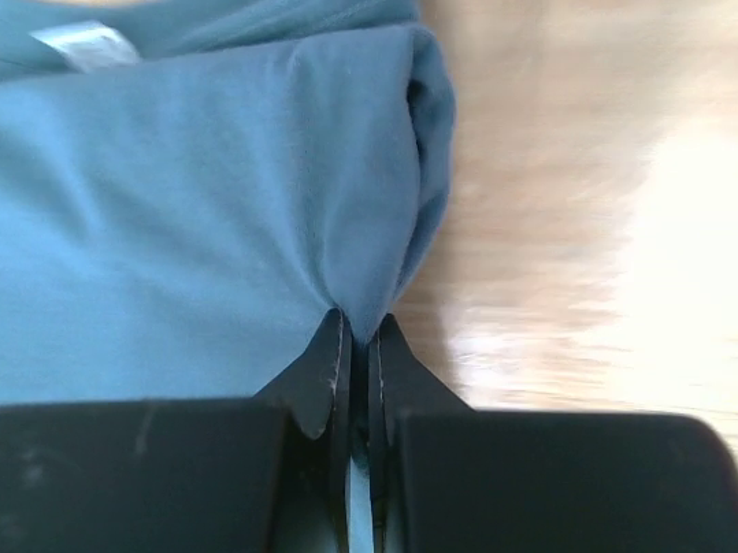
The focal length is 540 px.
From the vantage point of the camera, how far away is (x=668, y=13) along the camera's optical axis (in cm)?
13.6

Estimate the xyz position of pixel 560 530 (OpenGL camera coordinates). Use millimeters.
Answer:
(11, -14, -31)

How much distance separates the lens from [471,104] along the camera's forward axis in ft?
0.509

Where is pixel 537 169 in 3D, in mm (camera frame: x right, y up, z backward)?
(50, 32, -157)

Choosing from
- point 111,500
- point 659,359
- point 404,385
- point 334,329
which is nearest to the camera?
point 111,500

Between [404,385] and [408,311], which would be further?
[408,311]

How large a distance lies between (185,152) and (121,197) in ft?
0.099

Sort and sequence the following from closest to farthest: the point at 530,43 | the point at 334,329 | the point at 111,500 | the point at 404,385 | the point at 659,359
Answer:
the point at 111,500 → the point at 404,385 → the point at 334,329 → the point at 530,43 → the point at 659,359

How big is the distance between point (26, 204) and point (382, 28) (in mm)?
142

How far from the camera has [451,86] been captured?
5.58 inches

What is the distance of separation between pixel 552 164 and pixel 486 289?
0.044m

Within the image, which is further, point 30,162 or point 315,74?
point 30,162

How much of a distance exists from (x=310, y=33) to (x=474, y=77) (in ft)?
0.165

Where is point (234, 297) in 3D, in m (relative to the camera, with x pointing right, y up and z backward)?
(-0.046, -0.007, -0.186)

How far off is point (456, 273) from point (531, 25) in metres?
0.076

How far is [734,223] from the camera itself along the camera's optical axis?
14.9cm

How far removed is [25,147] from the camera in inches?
7.30

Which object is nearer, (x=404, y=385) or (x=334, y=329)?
(x=404, y=385)

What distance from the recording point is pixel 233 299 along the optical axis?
0.611 feet

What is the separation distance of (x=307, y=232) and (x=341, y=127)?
0.035 metres

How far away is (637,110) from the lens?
145 mm

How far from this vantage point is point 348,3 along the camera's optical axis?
0.491 feet

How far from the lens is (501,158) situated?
0.158 meters
